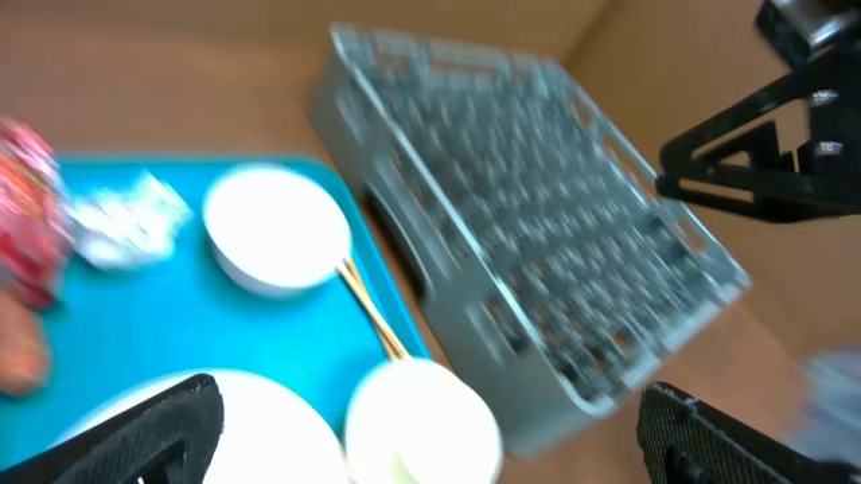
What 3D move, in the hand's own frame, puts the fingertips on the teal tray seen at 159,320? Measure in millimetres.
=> Left by 206 mm, down by 125 mm, forward by 197 mm
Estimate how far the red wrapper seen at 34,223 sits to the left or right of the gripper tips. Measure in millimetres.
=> Left by 278 mm
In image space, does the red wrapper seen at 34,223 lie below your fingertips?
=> No
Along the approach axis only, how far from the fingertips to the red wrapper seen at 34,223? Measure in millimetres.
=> 206 mm
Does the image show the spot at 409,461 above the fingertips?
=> No
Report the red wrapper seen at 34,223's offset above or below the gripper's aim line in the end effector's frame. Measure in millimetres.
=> Down by 49 mm
